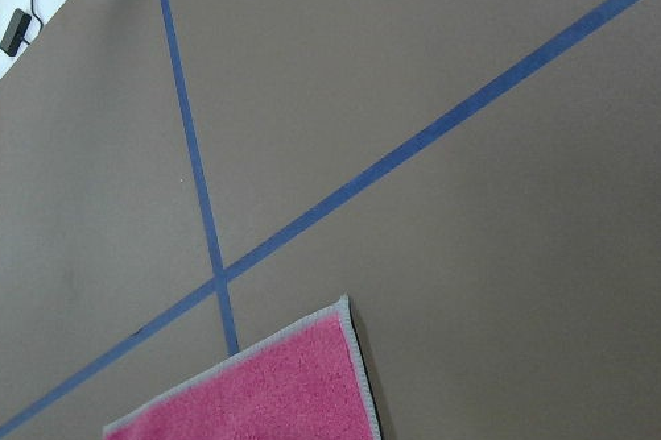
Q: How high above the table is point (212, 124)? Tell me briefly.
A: Its height is 0.0 inches.
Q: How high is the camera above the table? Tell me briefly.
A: The camera is at 10.6 inches.
